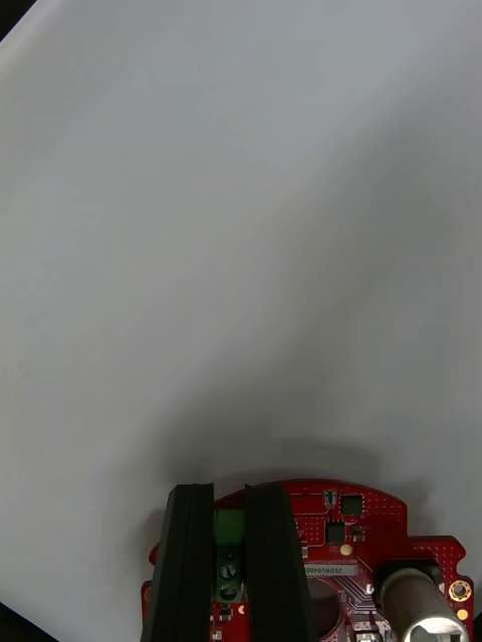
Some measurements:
distance from the point at column 84, row 390 to the round red circuit board seen at column 342, row 527:
3 inches
viewer distance to the point at column 442, row 289:
4 inches
estimated 3D distance, the point at column 332, row 617 to the point at column 455, row 527:
2 inches
